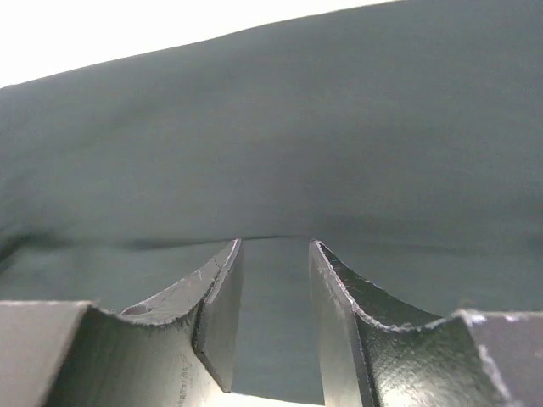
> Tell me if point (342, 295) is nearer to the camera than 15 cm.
yes
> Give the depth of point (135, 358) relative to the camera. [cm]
4.8 cm
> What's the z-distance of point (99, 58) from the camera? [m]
0.226 m
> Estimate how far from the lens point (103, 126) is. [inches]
9.4 in
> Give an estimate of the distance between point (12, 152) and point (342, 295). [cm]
30.6 cm
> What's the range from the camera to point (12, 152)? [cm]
27.0 cm
